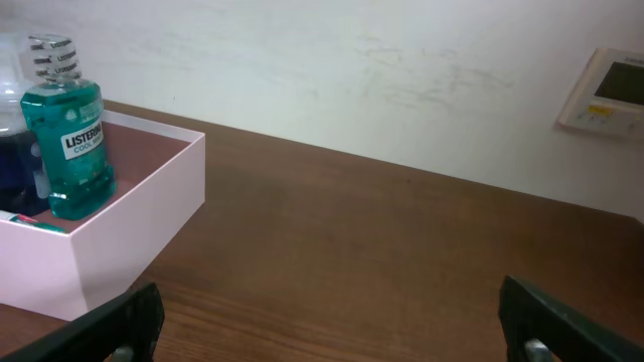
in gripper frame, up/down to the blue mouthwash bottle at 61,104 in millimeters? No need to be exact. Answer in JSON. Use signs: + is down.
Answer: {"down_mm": -13}
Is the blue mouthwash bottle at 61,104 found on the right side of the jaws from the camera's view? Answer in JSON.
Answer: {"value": false}
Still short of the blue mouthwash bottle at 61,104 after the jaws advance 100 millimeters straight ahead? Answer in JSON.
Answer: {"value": true}
